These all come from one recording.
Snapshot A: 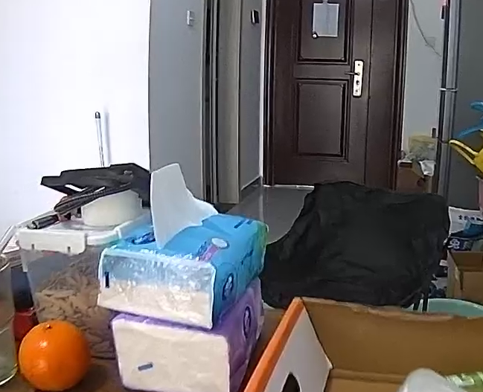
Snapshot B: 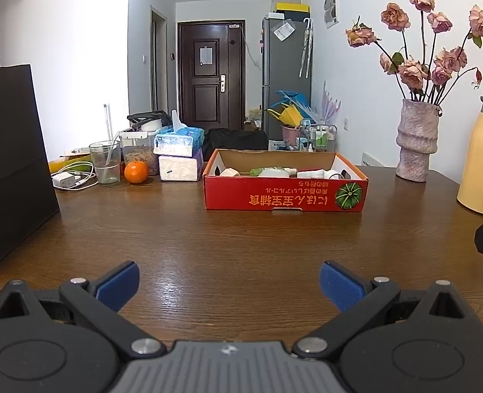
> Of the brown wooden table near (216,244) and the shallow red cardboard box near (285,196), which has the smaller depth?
brown wooden table
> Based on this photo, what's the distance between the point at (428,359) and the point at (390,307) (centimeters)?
3
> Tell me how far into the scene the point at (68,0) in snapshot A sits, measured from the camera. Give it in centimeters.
268
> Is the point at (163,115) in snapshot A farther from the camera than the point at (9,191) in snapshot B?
Yes
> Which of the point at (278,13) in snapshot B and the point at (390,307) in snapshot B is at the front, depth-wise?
point at (390,307) in snapshot B
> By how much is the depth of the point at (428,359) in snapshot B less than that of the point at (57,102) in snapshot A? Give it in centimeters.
276
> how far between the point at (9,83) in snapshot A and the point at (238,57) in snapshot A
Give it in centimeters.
174
